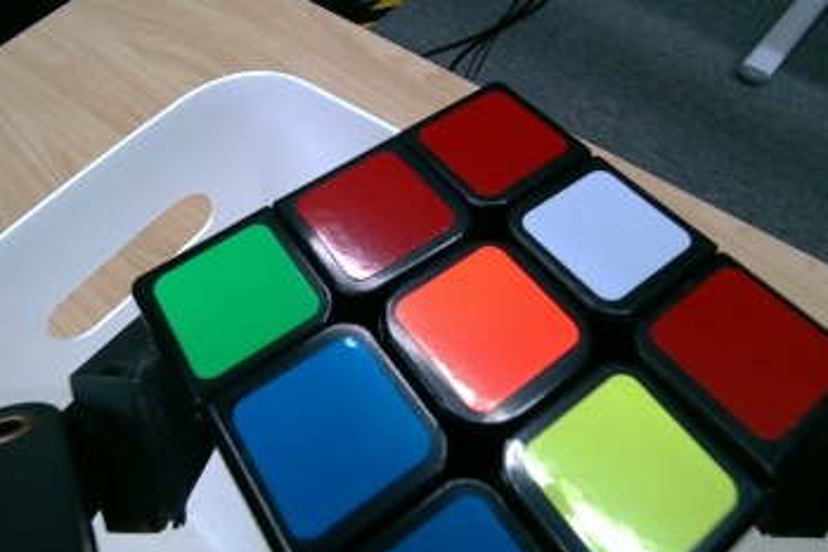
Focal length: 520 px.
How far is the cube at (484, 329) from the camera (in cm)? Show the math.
True size ≈ 2.1 cm
Opposite edges: (441, 271), (536, 398)
Apparent size = √((536 - 441)² + (398 - 271)²) = 159 px
Distance = focal length · true size / apparent size = 520 · 2.1 / 159 = 6.9 cm
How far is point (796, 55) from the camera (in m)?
1.263
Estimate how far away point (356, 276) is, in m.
0.074
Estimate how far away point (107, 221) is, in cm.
19.8
